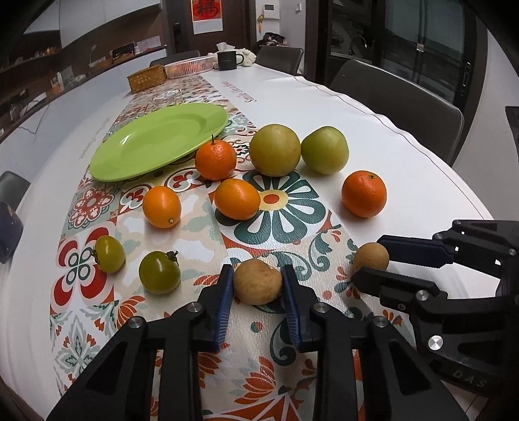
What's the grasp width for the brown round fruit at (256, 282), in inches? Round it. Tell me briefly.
1 inch or so.
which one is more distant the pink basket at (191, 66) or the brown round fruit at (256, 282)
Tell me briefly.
The pink basket, I'd say.
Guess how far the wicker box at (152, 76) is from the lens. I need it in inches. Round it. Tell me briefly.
Approximately 24 inches.
